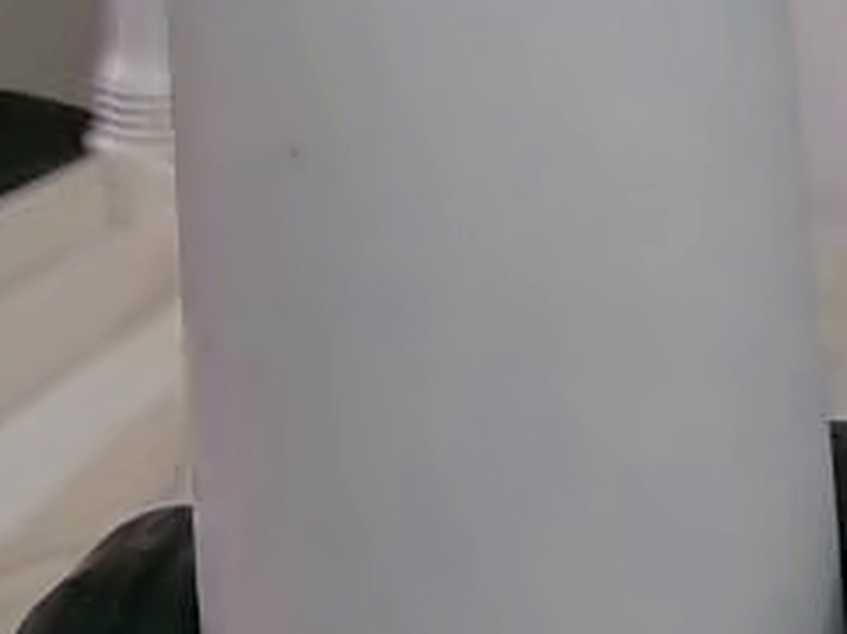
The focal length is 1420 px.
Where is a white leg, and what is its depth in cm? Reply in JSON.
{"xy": [519, 530], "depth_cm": 6.7}
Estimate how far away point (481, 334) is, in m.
0.07
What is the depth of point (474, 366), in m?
0.07
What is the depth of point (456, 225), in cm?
6.8
